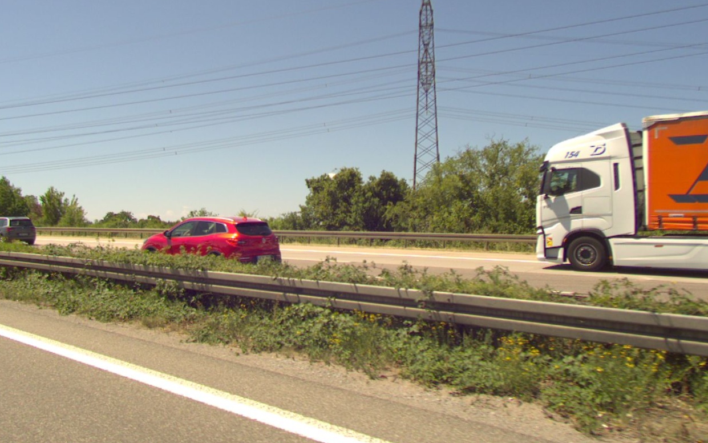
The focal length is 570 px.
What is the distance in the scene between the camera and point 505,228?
2941 centimetres

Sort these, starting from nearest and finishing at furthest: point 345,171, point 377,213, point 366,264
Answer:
point 366,264 < point 377,213 < point 345,171

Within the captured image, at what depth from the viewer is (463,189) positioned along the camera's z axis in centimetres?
3170

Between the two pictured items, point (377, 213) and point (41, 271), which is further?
point (377, 213)

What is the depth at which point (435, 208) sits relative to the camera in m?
32.8

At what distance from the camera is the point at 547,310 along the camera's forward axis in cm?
537

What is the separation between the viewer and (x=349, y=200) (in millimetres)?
34711

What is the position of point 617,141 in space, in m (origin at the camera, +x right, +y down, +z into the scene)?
(7.08, -2.11, 16.42)

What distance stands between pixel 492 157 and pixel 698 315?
1510 inches

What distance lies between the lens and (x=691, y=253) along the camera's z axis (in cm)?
1587

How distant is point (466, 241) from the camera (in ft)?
84.2

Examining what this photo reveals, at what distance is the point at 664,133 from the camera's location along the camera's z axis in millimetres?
15683

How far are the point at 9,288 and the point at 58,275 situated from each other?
1.63m

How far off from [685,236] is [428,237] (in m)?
12.3

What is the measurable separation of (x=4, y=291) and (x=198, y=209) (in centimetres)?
3187

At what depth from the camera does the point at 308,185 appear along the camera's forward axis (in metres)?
36.3

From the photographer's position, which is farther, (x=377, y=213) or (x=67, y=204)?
(x=67, y=204)

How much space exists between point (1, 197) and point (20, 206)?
9.94ft

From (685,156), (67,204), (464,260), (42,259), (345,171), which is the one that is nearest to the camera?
(42,259)

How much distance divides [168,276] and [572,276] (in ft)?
35.8

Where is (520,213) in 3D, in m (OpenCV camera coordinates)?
(8.31, -0.42, 30.18)

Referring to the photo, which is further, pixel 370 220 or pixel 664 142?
pixel 370 220

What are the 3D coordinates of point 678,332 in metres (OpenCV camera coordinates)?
(2.59, 0.86, 4.96)
